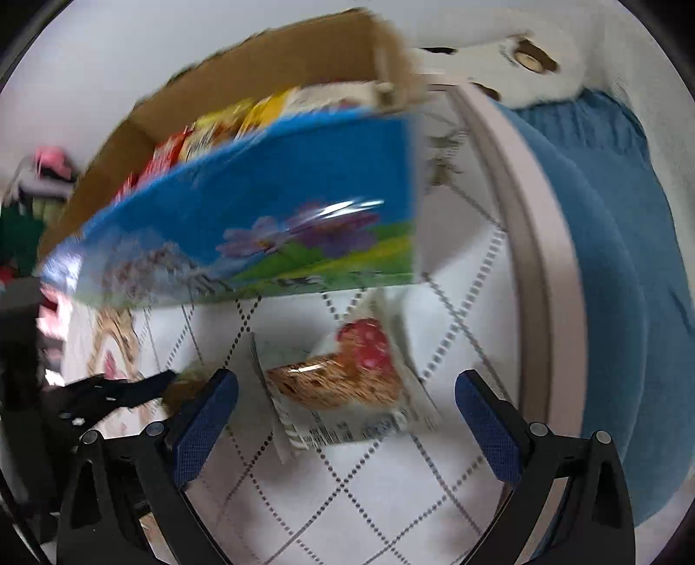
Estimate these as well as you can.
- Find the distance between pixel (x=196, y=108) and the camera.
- ~23 cm
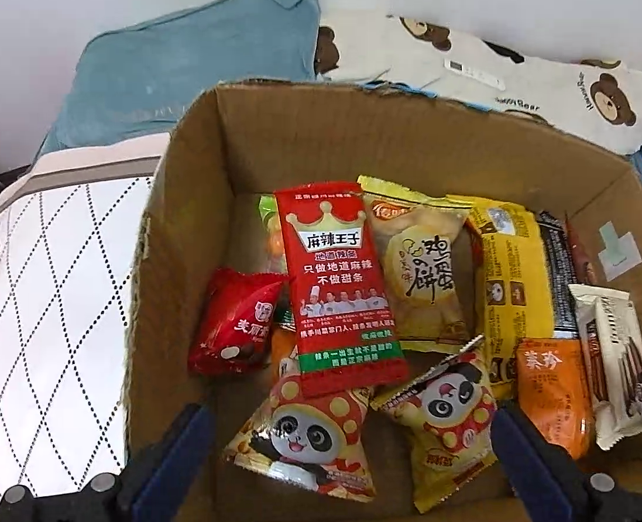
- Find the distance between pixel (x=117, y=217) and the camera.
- ~25 cm
